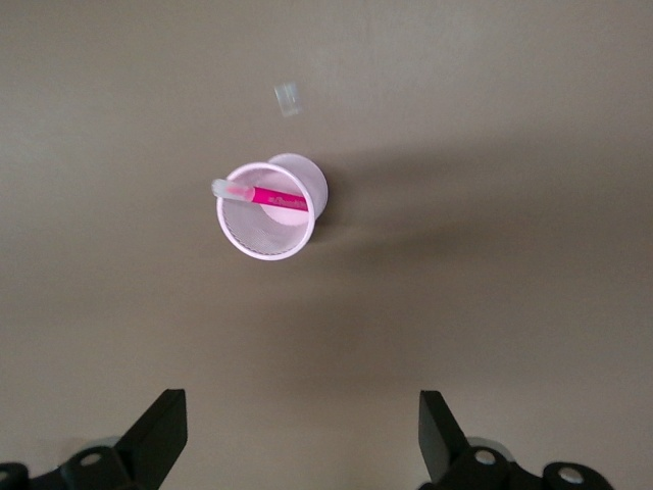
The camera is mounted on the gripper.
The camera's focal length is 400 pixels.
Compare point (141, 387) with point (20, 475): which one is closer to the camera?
point (20, 475)
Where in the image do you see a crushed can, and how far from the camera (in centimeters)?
Crushed can not visible
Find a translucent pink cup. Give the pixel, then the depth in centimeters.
(267, 238), 40.5 centimetres
